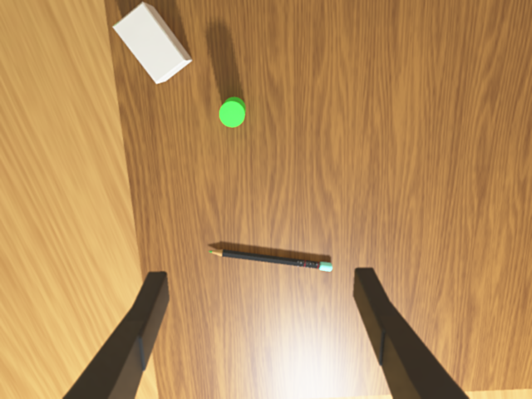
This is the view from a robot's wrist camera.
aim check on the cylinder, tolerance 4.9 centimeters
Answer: Yes
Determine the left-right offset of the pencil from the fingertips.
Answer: Right 1.3 centimeters
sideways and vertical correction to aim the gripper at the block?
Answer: Left 7.7 centimeters and up 8.0 centimeters
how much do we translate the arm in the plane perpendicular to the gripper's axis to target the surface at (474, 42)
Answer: Right 17.6 centimeters and up 8.0 centimeters
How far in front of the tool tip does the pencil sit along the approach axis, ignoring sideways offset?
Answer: 23.2 centimeters
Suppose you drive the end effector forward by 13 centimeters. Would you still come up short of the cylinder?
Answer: Yes
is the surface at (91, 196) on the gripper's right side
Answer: No
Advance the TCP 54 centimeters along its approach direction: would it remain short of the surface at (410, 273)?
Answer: No
